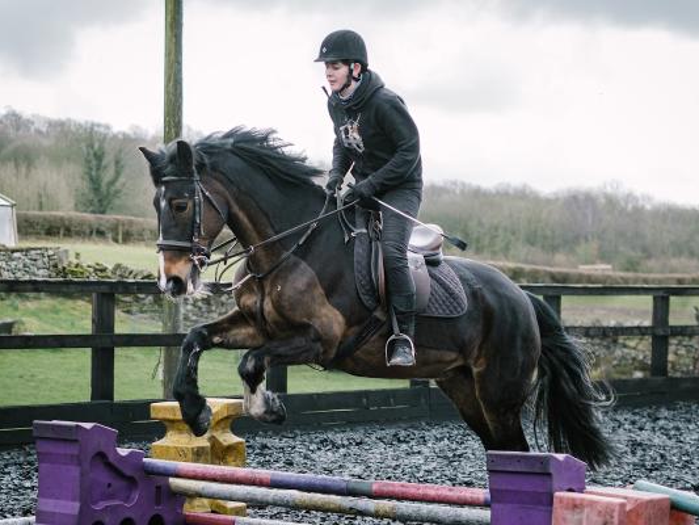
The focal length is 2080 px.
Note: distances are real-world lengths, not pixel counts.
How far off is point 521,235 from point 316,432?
14006 mm

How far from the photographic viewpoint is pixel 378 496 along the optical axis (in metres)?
7.57

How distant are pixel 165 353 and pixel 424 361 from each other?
7.04 meters

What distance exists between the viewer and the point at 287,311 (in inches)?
368

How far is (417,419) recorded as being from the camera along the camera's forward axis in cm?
1914

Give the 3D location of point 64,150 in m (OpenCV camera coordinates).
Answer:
(-3.70, -1.46, 27.08)

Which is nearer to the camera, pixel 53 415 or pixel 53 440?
pixel 53 440

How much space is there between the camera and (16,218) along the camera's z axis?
26007 mm

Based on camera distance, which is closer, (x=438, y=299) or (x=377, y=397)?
(x=438, y=299)

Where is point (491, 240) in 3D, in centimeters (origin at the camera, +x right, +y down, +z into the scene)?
(206, -31, 3023)

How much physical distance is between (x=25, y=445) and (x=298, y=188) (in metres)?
5.93

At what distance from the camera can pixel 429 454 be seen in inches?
603

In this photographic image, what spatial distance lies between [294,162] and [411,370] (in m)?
1.19

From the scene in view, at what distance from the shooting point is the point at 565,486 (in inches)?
244

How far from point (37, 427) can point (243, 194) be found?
1834 millimetres

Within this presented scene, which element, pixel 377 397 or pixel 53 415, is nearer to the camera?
pixel 53 415

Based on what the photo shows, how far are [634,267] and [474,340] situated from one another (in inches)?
841

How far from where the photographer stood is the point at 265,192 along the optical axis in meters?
9.82

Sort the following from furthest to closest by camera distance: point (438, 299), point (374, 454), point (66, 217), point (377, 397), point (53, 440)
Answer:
point (66, 217) > point (377, 397) > point (374, 454) > point (438, 299) > point (53, 440)

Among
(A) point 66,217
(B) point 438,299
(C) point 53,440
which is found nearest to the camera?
(C) point 53,440

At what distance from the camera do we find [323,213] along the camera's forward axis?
9.92 metres

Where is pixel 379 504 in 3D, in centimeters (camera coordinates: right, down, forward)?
(11, 88, 756)

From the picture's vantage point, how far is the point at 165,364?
56.1ft
